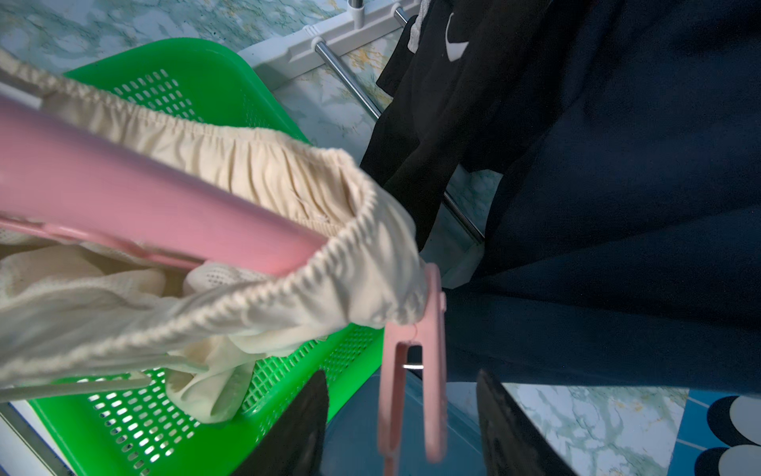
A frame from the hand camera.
After mirroring the image top-to-bottom, is the navy fabric at pixel x=667, y=195 on the left or right side?
[A] left [B] right
[B] right
Would cropping away the left half of this picture keep the part of the navy fabric at pixel x=667, y=195 in view?
[A] yes [B] no
[A] yes
